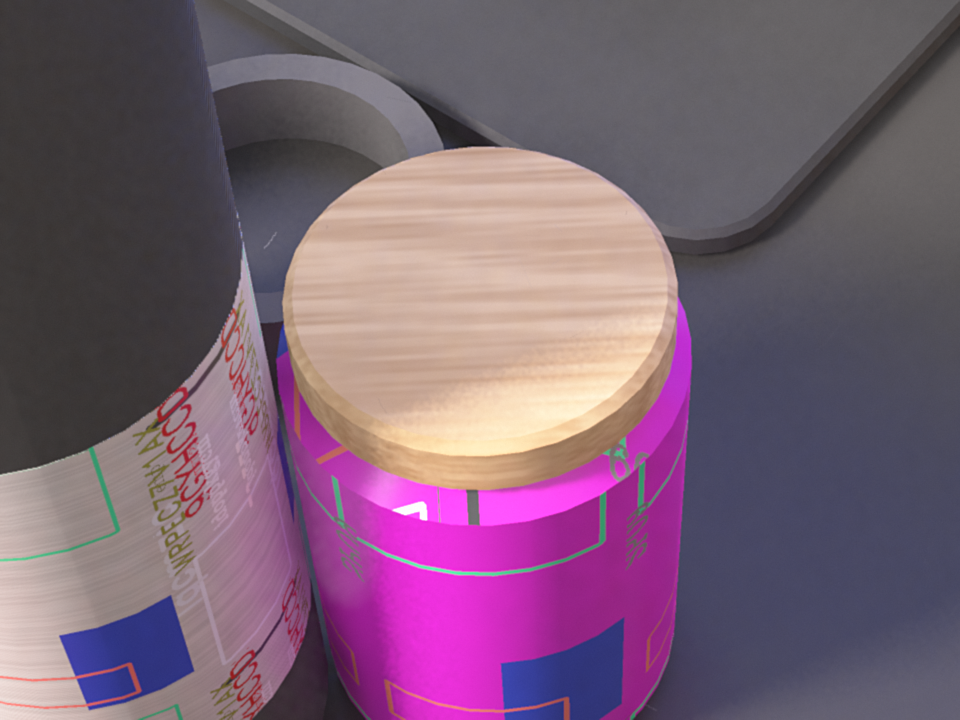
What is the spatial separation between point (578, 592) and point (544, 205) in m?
0.077

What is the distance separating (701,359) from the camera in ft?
1.800

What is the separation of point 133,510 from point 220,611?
48 mm

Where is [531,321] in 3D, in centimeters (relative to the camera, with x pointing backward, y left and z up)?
(-39.4, -1.0, 0.7)

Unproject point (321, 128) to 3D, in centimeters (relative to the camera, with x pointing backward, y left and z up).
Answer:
(-59.6, 4.5, 6.5)

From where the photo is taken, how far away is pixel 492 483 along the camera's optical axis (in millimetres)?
386

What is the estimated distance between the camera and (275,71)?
58.4 cm

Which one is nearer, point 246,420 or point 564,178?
point 246,420

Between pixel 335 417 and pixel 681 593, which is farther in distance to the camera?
pixel 681 593

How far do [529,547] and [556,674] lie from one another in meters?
0.053

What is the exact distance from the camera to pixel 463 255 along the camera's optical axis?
0.404 meters

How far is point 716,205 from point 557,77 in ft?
0.212

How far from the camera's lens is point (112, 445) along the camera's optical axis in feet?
1.156

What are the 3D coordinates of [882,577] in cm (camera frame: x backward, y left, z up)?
(-50.7, -9.7, -5.2)

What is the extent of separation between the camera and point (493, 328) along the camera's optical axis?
1.290 feet

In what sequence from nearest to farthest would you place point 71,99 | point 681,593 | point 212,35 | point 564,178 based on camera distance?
point 71,99, point 564,178, point 681,593, point 212,35

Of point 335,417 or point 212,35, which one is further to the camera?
point 212,35

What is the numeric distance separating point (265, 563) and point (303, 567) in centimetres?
3.4

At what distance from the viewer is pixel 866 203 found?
57.8cm

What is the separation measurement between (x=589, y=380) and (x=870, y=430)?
0.168 metres

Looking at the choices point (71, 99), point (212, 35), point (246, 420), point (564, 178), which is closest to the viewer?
point (71, 99)

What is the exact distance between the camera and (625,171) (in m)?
0.576

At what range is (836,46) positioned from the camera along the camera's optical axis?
1.972 feet
